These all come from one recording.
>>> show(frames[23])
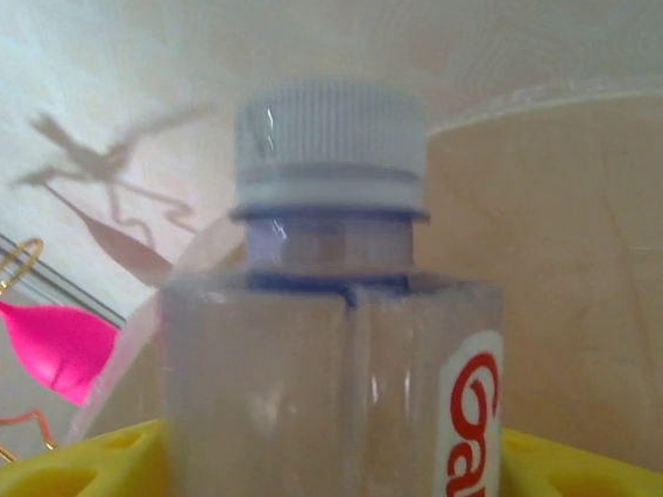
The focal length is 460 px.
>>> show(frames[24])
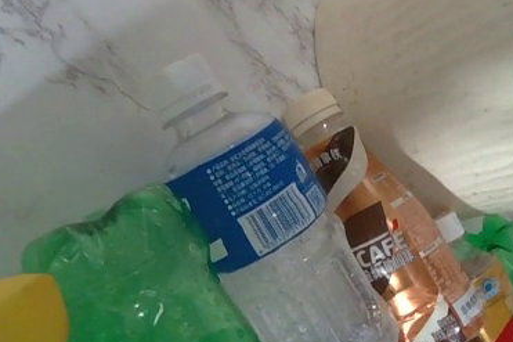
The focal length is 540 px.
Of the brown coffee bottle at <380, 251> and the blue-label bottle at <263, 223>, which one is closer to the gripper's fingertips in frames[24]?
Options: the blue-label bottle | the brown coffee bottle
the blue-label bottle
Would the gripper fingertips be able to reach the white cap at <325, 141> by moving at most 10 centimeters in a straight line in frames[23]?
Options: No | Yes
Yes
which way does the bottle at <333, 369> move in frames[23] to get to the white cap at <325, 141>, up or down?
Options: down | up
up
